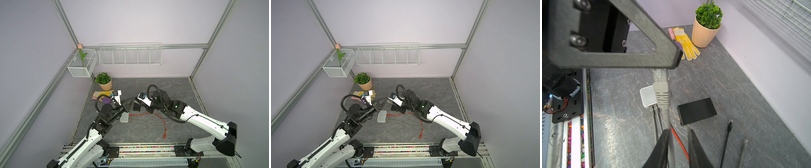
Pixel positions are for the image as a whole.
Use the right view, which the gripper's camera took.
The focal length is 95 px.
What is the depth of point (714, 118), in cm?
37.6
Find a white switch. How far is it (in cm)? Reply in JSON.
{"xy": [648, 96], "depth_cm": 34.8}
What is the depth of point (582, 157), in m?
0.263
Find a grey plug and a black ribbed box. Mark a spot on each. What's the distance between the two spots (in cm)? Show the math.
Grey plug: at (660, 82), depth ≈ 7.2 cm
Black ribbed box: at (697, 111), depth ≈ 35.0 cm
Gap in the image plane ≈ 13.4 cm
Depth gap = 35.0 − 7.2 = 27.8 cm
Total distance = √(gap in the image plane² + depth gap²) = √(13.4² + 27.8²) = 30.9 cm
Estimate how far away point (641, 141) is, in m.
0.299
